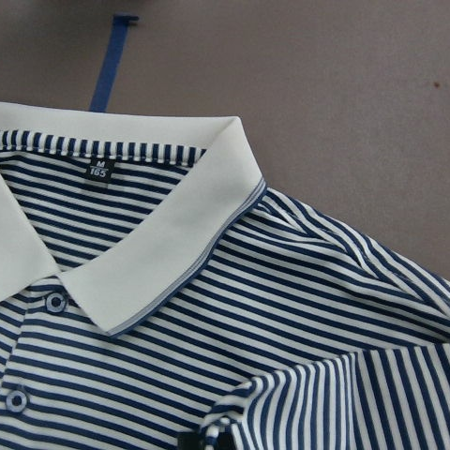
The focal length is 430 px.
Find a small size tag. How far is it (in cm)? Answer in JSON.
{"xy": [99, 169], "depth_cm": 24.1}
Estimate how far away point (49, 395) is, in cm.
21.2
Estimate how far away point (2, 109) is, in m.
0.249
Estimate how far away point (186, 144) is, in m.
0.240
